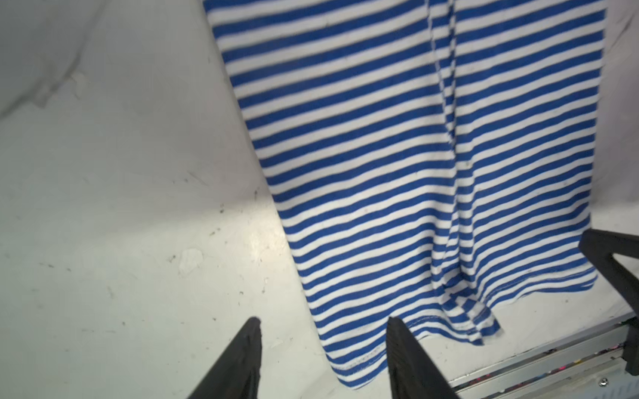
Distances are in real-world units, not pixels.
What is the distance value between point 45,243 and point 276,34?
0.152 meters

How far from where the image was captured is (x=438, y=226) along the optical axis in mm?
161

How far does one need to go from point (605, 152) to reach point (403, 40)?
0.170 meters

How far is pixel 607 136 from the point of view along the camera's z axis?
16.5 cm

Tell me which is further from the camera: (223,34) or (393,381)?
(223,34)

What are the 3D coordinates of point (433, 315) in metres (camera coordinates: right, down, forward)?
(0.083, 0.079, 0.184)

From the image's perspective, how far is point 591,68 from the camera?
0.474ft

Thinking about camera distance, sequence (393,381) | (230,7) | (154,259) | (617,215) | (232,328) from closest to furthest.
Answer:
(393,381) < (230,7) < (154,259) < (232,328) < (617,215)

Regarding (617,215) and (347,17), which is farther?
(617,215)

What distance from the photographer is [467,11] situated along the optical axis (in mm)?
124

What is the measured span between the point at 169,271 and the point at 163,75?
99 millimetres

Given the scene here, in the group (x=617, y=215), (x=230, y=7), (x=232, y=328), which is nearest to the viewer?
(x=230, y=7)

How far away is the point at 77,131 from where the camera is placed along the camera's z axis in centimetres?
11.9

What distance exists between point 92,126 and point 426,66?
16.6 centimetres

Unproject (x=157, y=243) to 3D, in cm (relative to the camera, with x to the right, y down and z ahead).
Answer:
(-8.9, 2.2, 14.3)

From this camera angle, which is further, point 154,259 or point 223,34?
point 154,259

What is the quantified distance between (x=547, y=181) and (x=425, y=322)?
125 mm

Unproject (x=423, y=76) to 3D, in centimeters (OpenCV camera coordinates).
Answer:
(5.6, -6.2, 13.1)

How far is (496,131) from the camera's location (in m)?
0.149

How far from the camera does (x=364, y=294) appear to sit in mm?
173

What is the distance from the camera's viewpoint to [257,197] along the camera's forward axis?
0.143 meters

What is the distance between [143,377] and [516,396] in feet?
1.073

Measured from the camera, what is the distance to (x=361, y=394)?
211 millimetres
